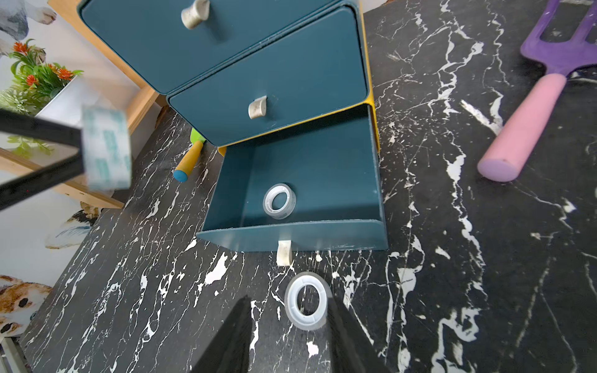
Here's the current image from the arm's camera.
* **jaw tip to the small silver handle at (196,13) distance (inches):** 6.5
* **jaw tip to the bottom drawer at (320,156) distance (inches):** 8.2
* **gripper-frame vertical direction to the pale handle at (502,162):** up
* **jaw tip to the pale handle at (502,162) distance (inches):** 7.6
